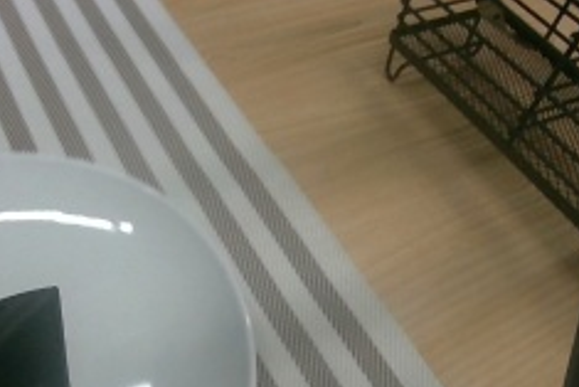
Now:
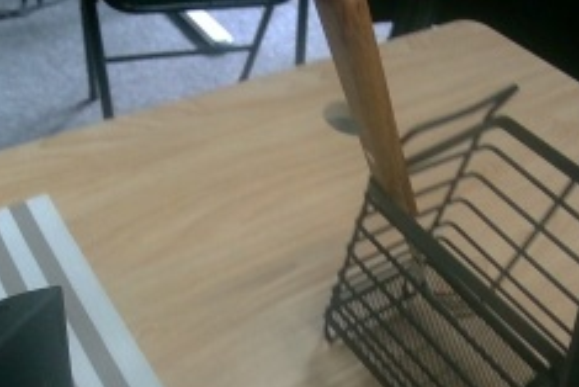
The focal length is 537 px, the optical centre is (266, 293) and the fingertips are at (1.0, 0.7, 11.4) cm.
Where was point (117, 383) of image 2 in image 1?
[188, 90]
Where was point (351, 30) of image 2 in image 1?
out of view
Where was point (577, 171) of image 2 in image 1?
out of view
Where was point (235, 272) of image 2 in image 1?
[301, 22]
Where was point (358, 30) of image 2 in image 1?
out of view
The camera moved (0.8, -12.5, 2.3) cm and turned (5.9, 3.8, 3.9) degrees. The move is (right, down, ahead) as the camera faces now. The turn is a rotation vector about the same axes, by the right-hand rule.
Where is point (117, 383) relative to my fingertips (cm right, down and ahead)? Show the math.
In image 1: (188, 90)
Lens distortion: small
With the camera's turn undone = (188, 90) rotated by (-5.9, -3.8, -3.9) degrees = (143, 156)
Shift in y = 156 - 383 = -227 px
Pixels from centre = 156 - 293 = -137 px
Depth = (focal length × move down - pixels from centre × move ahead) / shift = (537 × (-12.5) - (-137) × 2.3) / (-227) = (-6712.5 - (-315.1)) / (-227) = -6397.4 / (-227) = 28.2 cm
Right of the camera = (x - centre x) × depth / focal length = (117 - 266) × 28.2 / 537 = -7.8 cm
Down from the camera = (y - centre y) × depth / focal length = (383 - 293) × 28.2 / 537 = 4.7 cm
From the fingertips = (right, down, depth) - fingertips = (-7.8, 4.7, 28.2) - (1.0, 0.7, 11.4) = (-8.8, 4.0, 16.8) cm
Between the fingers? no
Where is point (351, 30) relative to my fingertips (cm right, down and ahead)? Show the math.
In image 1: out of view, so can't triangulate
Depth ≈ 15.0 cm
Right of the camera = (x - centre x) × depth / focal length = (351 - 266) × 15.0 / 537 = 2.4 cm
Down from the camera = (y - centre y) × depth / focal length = (30 - 293) × 15.0 / 537 = -7.3 cm
From the fingertips = (right, down, depth) - fingertips = (2.4, -7.3, 15.0) - (1.0, 0.7, 11.4) = (1.4, -8.0, 3.6) cm
Between the fingers? no
